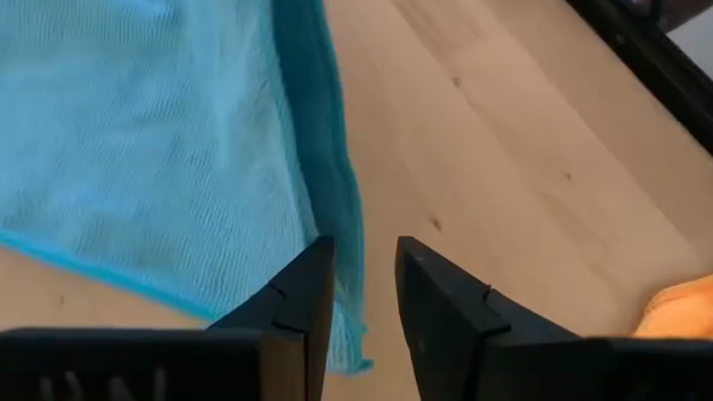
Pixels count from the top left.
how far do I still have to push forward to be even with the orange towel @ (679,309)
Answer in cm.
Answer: Roughly 3.2 cm.
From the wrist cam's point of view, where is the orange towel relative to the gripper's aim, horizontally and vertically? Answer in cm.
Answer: Move the gripper 12.9 cm right and 4.3 cm down.
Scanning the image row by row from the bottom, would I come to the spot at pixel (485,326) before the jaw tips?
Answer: Yes.
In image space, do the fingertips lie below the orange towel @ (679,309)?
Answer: No.
